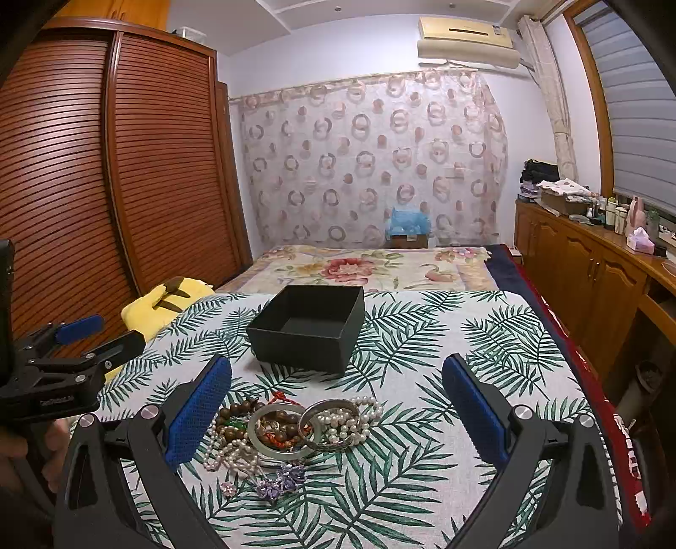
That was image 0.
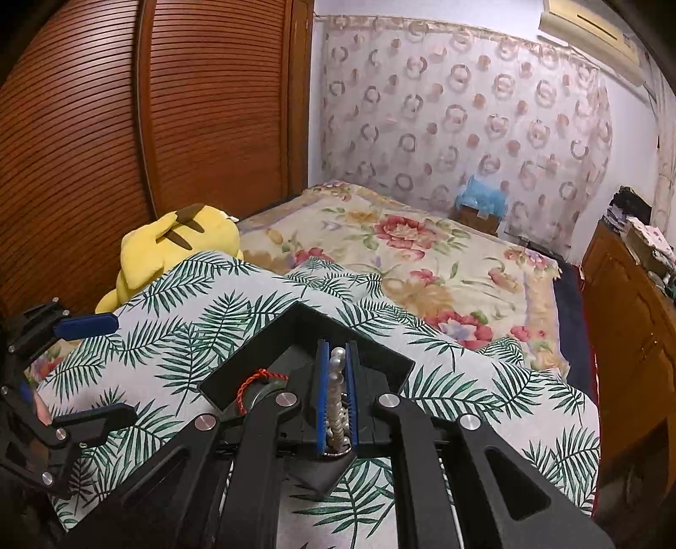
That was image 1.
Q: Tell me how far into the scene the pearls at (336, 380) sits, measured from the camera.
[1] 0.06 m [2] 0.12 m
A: 2
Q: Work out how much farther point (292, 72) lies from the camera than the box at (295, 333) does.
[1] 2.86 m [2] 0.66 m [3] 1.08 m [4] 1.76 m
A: 2
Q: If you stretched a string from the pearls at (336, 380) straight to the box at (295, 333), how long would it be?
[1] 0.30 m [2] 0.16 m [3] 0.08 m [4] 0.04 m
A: 2
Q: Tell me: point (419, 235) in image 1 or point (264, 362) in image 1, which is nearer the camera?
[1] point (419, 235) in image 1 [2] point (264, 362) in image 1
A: 2
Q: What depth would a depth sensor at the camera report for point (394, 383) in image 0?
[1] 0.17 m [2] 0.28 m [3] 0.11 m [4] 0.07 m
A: 2
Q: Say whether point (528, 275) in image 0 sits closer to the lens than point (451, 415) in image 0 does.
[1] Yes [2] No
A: 2
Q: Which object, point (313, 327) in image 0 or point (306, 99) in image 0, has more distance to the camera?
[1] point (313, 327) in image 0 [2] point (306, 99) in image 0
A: 2
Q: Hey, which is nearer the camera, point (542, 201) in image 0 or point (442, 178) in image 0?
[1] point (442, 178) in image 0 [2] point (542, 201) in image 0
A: 2
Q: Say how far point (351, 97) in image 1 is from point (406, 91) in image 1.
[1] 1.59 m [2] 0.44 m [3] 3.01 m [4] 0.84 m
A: 2
